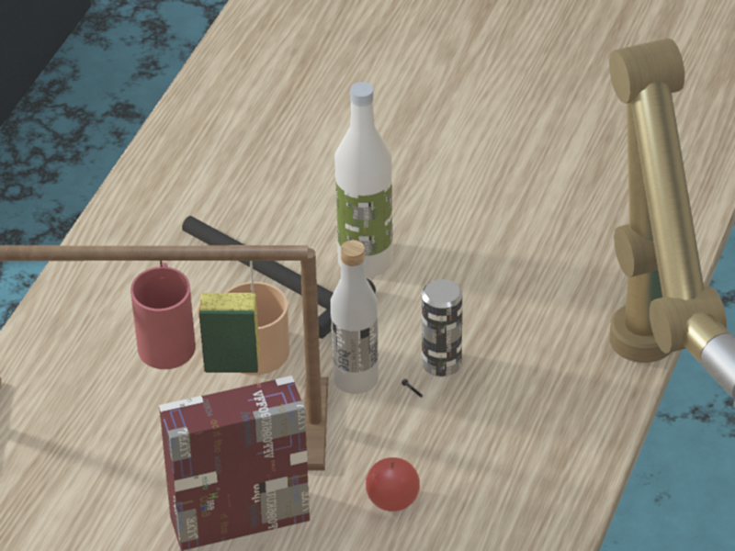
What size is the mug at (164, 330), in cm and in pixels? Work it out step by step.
Actual size ≈ 12.9 cm
Endpoints: (157, 266), (169, 368)
Apparent size = sqrt((169 - 157)^2 + (368 - 266)^2) = 103 px
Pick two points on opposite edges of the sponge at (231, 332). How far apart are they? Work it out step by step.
Actual size ≈ 7.0 cm
Endpoints: (200, 332), (257, 332)
Apparent size = 257 - 200 = 57 px
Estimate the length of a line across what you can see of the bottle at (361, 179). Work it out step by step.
Actual size ≈ 7.5 cm
Endpoints: (335, 180), (391, 178)
Apparent size = sqrt((391 - 335)^2 + (180 - 178)^2) = 56 px
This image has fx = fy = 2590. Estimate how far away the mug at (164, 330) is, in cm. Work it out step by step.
Distance from the camera = focal length * actual size / apparent size = 2590 * 12.9 / 103 = 324.4 cm
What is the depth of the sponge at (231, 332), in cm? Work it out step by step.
Distance from the camera = focal length * actual size / apparent size = 2590 * 7.0 / 57 = 318.1 cm
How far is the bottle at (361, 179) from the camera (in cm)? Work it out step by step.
Distance from the camera = focal length * actual size / apparent size = 2590 * 7.5 / 56 = 346.9 cm
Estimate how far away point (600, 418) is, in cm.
335.3
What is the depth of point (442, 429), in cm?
334.3
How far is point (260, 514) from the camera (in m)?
3.195
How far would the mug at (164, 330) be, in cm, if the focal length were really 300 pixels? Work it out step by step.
Distance from the camera = focal length * actual size / apparent size = 300 * 12.9 / 103 = 37.6 cm
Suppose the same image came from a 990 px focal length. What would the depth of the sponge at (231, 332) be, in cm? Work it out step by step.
Distance from the camera = focal length * actual size / apparent size = 990 * 7.0 / 57 = 121.6 cm
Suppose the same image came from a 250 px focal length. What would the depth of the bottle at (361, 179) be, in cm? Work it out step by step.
Distance from the camera = focal length * actual size / apparent size = 250 * 7.5 / 56 = 33.5 cm
